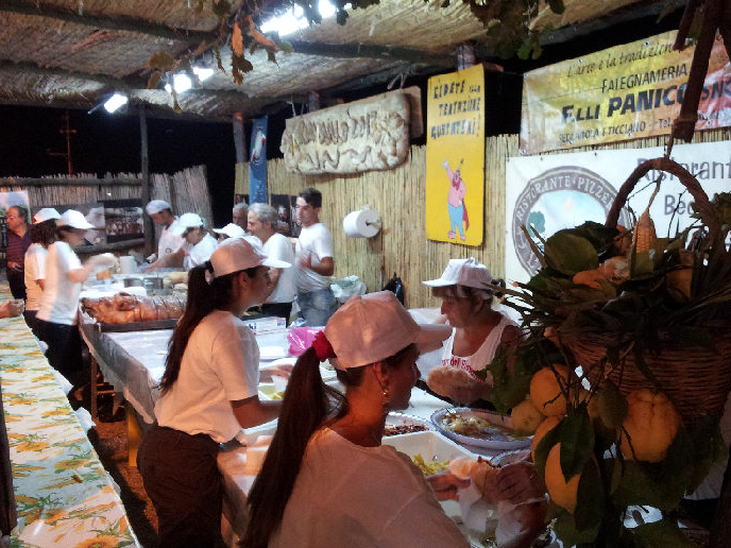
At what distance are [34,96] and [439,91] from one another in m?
5.90

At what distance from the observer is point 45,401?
313cm

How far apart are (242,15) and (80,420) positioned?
258 centimetres

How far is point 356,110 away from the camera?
6828 mm

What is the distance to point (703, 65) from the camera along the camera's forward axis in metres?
1.06

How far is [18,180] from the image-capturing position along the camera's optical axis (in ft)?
30.6

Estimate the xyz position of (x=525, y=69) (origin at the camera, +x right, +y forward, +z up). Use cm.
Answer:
(138, 538, 177)

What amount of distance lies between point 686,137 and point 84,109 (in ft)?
34.9

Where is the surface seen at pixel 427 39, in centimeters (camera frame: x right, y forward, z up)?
(52, 518, 195)

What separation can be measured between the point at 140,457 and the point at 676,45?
8.36 feet

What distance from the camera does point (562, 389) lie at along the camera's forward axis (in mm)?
1026

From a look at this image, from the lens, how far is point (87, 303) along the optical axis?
5.35 metres

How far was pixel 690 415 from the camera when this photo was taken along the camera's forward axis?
3.20 ft

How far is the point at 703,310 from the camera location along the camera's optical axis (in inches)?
36.3

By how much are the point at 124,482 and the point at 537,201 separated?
12.4 feet

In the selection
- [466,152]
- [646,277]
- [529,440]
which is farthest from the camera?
[466,152]

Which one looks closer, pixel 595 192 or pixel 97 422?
pixel 595 192

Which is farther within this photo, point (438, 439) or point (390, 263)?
point (390, 263)

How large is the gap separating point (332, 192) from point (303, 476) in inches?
257

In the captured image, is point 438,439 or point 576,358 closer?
point 576,358

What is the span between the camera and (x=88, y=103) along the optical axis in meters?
9.09

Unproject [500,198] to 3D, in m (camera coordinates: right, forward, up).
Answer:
(1.13, 5.19, 0.63)

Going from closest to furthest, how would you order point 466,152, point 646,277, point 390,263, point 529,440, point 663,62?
point 646,277
point 529,440
point 663,62
point 466,152
point 390,263
